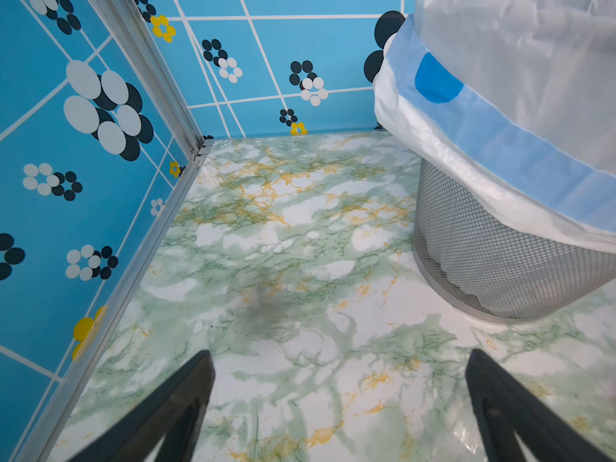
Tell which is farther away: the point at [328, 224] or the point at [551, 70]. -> Comparing the point at [328, 224] with the point at [551, 70], the object at greater depth is the point at [328, 224].
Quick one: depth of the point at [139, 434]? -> The z-distance from the camera to the point at [139, 434] is 70 mm.
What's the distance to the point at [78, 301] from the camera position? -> From where the picture was taken, the point at [78, 301] is about 366 mm away.
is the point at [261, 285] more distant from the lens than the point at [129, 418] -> yes
